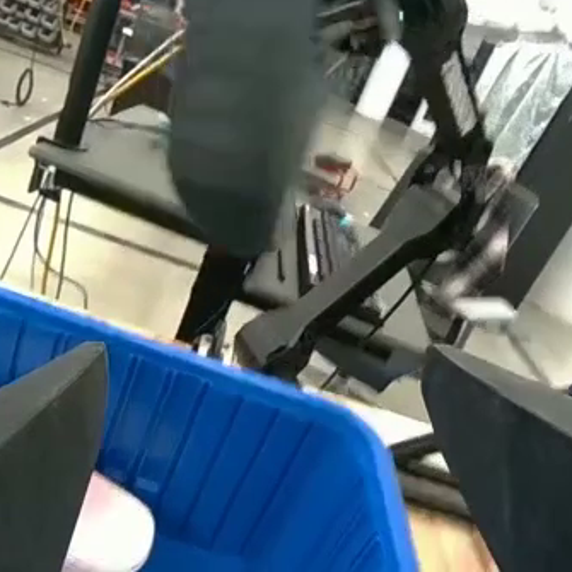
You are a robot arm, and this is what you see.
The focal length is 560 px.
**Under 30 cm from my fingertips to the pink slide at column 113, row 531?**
No.

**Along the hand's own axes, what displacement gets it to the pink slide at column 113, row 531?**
9.8 cm to the left / 30.3 cm down / 25.7 cm forward.

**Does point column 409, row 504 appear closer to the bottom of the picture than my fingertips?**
Yes.

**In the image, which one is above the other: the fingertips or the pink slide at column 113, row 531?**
The fingertips.

